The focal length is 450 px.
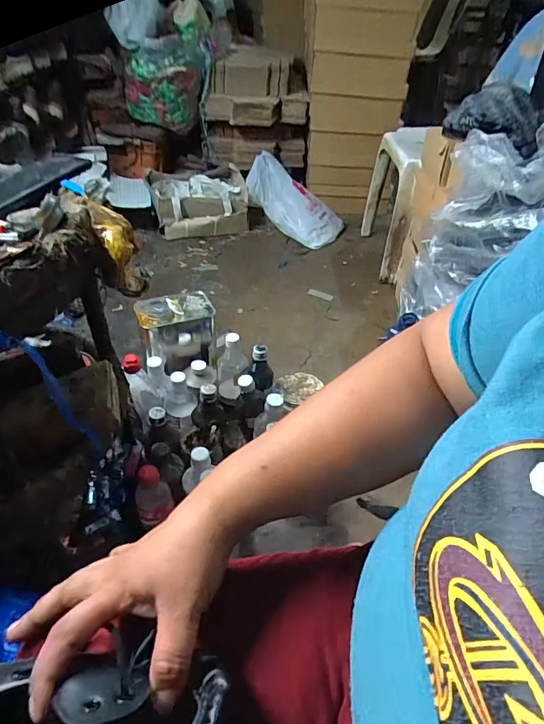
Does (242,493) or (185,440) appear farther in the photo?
(185,440)

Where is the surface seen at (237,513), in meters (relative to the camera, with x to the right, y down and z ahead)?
(-0.023, 0.100, 0.292)

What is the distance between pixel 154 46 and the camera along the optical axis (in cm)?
149.1

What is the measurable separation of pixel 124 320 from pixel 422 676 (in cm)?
109.8

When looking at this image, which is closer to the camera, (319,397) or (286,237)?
(319,397)

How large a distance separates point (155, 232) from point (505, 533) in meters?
1.666

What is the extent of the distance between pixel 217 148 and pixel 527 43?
3.407 feet

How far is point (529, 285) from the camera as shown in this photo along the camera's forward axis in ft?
0.702

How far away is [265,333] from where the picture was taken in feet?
4.078

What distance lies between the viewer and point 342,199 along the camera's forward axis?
1.858 meters

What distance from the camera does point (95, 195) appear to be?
1519 mm

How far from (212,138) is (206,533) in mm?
1734

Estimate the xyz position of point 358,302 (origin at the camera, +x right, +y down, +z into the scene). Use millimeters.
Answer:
(278, -191, 1436)

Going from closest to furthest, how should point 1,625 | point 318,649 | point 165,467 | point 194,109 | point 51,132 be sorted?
point 318,649
point 1,625
point 165,467
point 51,132
point 194,109

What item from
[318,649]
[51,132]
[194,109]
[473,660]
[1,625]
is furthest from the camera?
[194,109]

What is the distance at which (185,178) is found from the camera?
1.644 metres

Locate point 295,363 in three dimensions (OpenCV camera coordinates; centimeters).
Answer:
(6.4, 0.5, 122.4)

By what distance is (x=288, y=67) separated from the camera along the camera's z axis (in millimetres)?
1576

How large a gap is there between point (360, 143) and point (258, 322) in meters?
0.939

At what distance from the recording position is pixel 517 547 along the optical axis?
0.453 ft

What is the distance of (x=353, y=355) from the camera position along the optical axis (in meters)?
1.241

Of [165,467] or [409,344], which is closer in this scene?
[409,344]

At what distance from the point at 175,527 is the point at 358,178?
5.794 ft
